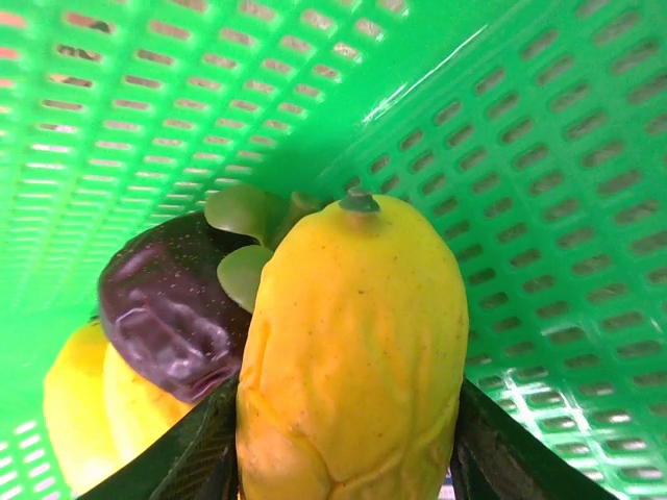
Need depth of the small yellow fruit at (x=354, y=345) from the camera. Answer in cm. 7.3
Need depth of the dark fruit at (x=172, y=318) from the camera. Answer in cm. 10.5
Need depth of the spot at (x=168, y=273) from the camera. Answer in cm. 10.7
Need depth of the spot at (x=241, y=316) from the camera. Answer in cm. 10.2
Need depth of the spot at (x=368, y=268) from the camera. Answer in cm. 7.6
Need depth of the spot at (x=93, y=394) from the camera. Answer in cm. 17.3
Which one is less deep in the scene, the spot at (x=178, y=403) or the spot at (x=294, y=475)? spot at (x=294, y=475)
